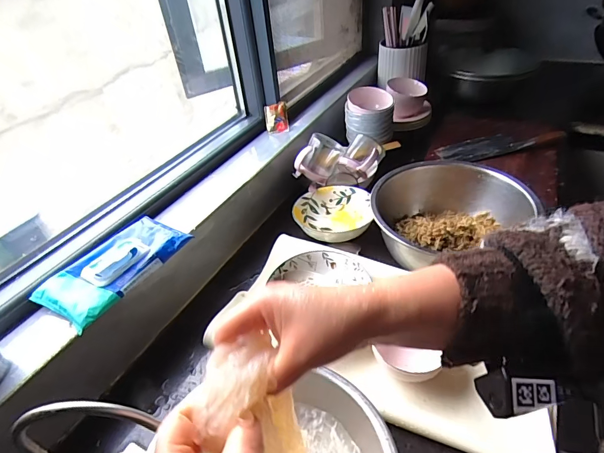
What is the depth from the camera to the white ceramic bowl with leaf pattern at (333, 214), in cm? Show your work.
Edges: (291, 214), (373, 214)
Actual size across the line of sight ≈ 18.1 cm
Apparent size = 373 - 291 = 82 px
Focal length ≈ 380 px
Distance from the camera = focal length * actual size / apparent size = 380 * 18.1 / 82 = 83.9 cm
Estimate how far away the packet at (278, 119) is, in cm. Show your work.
Edges: (274, 103), (278, 133)
Actual size across the line of sight ≈ 7.5 cm
Apparent size = sqrt((278 - 274)^2 + (133 - 103)^2) = 30 px
Distance from the camera = focal length * actual size / apparent size = 380 * 7.5 / 30 = 95.0 cm
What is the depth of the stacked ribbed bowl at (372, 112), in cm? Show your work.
Edges: (378, 87), (378, 143)
Actual size across the line of sight ≈ 14.9 cm
Apparent size = 143 - 87 = 56 px
Distance from the camera = focal length * actual size / apparent size = 380 * 14.9 / 56 = 101.1 cm
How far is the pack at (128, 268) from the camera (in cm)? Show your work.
Edges: (29, 299), (192, 236)
Actual size across the line of sight ≈ 27.9 cm
Apparent size = sqrt((192 - 29)^2 + (299 - 236)^2) = 175 px
Distance from the camera = focal length * actual size / apparent size = 380 * 27.9 / 175 = 60.6 cm
